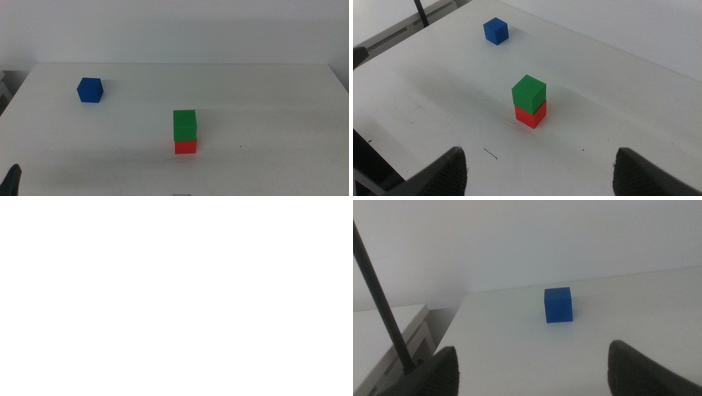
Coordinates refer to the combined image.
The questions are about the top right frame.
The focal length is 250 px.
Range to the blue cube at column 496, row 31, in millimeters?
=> around 706 mm
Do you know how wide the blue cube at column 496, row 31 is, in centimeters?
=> around 7.6 cm
